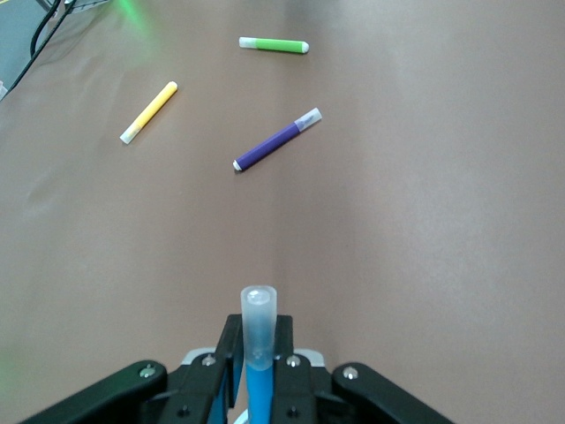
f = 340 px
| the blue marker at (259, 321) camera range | 14.5 cm. |
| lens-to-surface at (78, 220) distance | 50.5 cm. |
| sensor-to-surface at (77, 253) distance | 47.3 cm. |
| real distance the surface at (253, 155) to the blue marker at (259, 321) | 32.3 cm. |
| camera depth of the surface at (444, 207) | 34.6 cm. |
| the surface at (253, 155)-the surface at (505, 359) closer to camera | The surface at (505, 359). |
